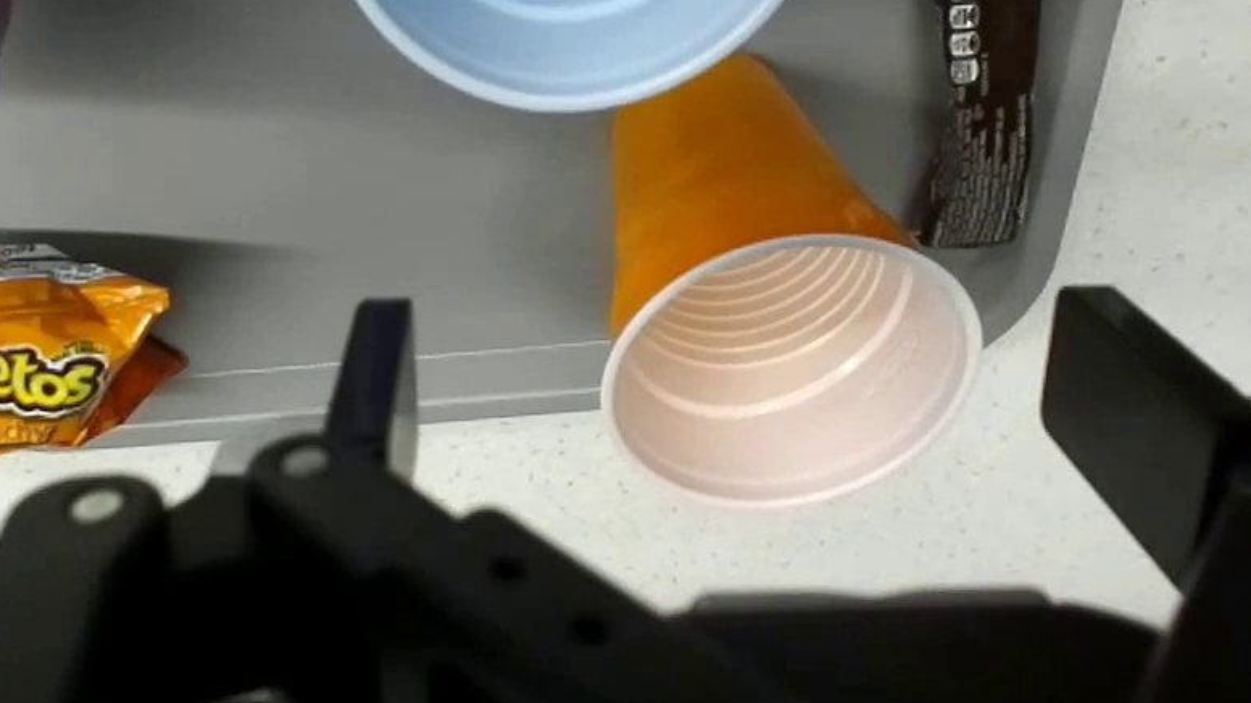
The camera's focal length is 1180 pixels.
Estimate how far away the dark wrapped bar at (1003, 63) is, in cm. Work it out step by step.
Actual size ≈ 2.8 cm
Opposite edges: (943, 58), (1037, 66)
Size in pixels = √((1037 - 943)² + (66 - 58)²) = 94 px
Depth = focal length × actual size / size in pixels = 1180 × 2.8 / 94 = 35.1 cm
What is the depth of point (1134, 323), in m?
0.145
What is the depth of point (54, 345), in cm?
34.5
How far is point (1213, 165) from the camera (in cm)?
39.5
